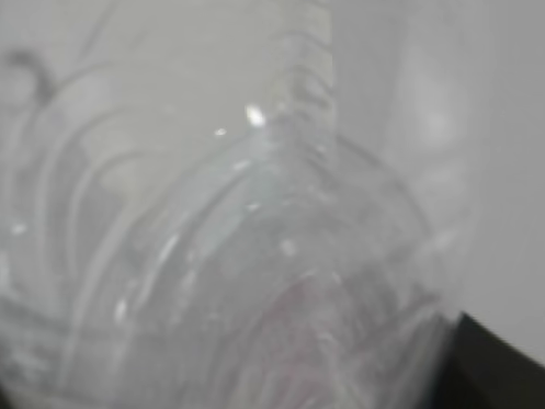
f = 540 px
1. In three-dimensional space, how far apart are the surface at (530, 224) and the surface at (485, 228)?
1: 16 cm
2: 8 cm
3: 4 cm
4: 2 cm
4
2. Can you tell how far the surface at (524, 211) is from the camera?
1: 31 cm
2: 49 cm
3: 79 cm
1
3. In this picture, how far from the camera is the surface at (511, 33)?
1: 32 cm
2: 68 cm
3: 15 cm
1
